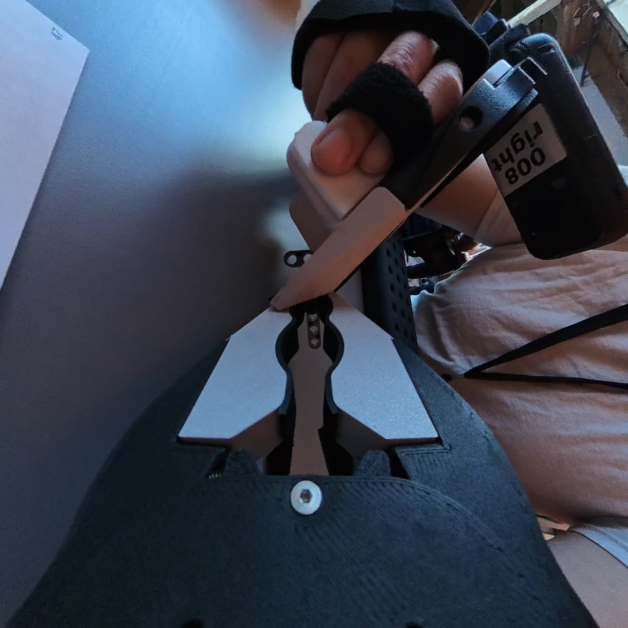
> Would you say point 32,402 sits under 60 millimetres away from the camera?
no
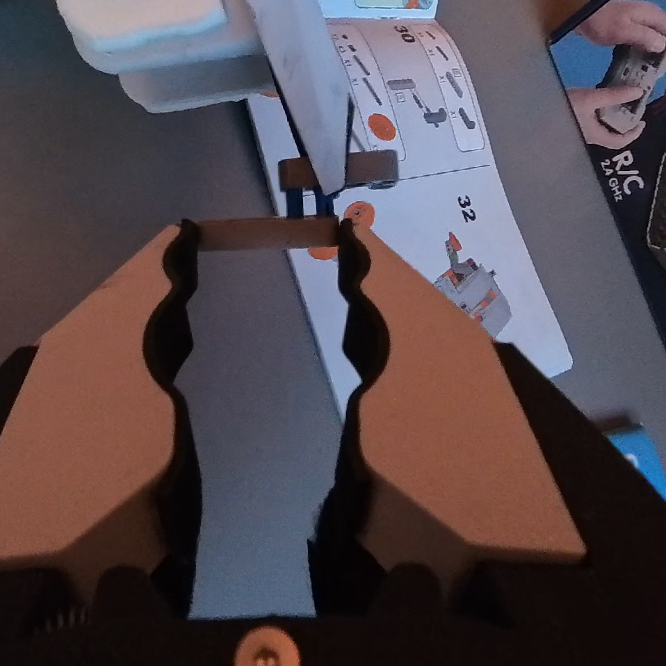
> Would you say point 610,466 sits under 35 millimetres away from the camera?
no
